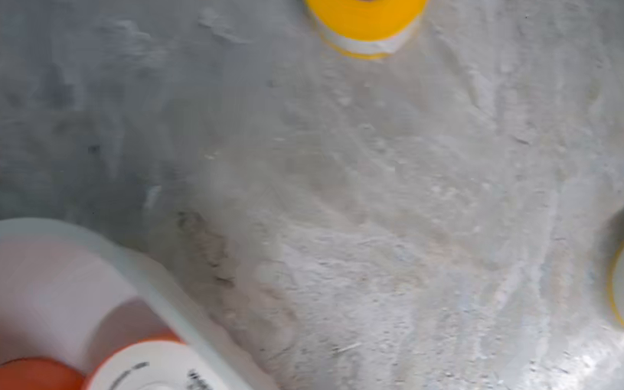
How far off is point (328, 346) from whoever took this picture (mm)? Answer: 250
please estimate depth for point (482, 336)
Answer in mm. Answer: 241
How far is point (164, 74) from where the picture was taken (mm)? Answer: 272
Estimate the real-world distance between point (328, 346) and point (309, 172). Answer in mm. Answer: 81
Guess how far point (529, 372) is from the lens. Answer in mm. Answer: 237
